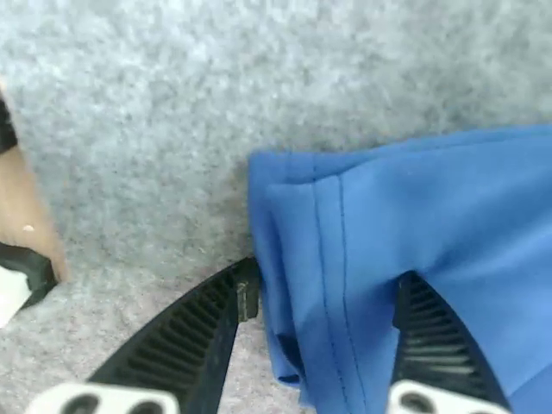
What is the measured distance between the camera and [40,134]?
99 millimetres

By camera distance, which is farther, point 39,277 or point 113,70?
point 39,277

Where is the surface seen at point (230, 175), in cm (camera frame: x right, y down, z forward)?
(-1.4, -0.9, 10.4)

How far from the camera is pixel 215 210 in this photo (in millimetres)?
110

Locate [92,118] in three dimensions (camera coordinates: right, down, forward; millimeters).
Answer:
(-47, -22, 96)

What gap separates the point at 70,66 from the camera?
89mm

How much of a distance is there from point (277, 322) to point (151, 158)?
2.47 inches

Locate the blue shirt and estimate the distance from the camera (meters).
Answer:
[405, 216], 0.102 meters

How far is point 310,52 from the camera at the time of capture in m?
0.086

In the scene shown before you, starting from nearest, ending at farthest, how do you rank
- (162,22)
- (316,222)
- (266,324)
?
1. (162,22)
2. (316,222)
3. (266,324)

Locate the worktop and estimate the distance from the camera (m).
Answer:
[172,103], 0.093 m

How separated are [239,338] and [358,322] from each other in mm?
45

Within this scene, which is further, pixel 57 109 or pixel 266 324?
pixel 266 324

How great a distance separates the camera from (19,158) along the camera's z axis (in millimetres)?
107

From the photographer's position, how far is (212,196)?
4.24 inches

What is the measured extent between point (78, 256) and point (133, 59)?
2.70 inches

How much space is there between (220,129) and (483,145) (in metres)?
0.064

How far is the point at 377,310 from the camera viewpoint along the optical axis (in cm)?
11.7

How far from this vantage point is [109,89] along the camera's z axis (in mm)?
91
